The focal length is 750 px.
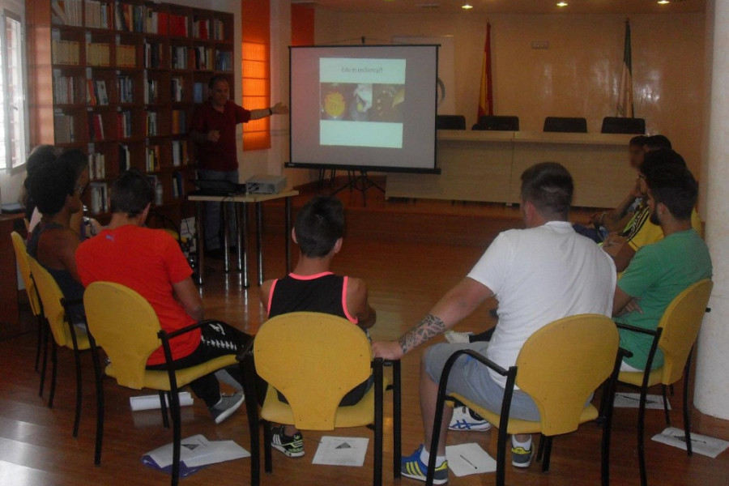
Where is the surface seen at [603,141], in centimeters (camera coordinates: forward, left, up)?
(814, -260, 111)

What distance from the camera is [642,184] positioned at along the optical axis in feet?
13.1

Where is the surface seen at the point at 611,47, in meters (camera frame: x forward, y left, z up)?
(11.59, -3.83, 3.03)

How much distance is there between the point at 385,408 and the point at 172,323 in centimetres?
117

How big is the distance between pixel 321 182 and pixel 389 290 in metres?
4.62

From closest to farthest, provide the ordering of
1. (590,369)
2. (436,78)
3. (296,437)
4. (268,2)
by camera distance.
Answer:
(590,369) → (296,437) → (436,78) → (268,2)

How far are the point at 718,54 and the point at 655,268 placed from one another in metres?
1.10

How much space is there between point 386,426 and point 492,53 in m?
9.58

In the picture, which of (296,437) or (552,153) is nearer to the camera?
(296,437)

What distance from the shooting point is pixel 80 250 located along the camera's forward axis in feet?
10.2

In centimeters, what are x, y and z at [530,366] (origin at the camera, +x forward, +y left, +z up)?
(232, -52, -38)

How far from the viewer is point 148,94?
725 centimetres

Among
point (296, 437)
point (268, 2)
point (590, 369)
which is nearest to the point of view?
point (590, 369)

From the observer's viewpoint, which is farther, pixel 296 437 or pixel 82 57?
pixel 82 57

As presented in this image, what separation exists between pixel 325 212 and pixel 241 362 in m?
0.62

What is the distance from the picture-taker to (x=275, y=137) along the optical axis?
9.94 m

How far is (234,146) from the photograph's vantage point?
7473 mm

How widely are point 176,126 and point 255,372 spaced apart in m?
5.36

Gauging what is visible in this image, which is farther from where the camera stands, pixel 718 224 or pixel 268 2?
pixel 268 2

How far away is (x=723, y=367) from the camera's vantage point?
11.3 feet

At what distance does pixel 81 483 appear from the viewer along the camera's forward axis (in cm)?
291

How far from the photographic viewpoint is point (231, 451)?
318 cm

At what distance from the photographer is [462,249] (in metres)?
7.92
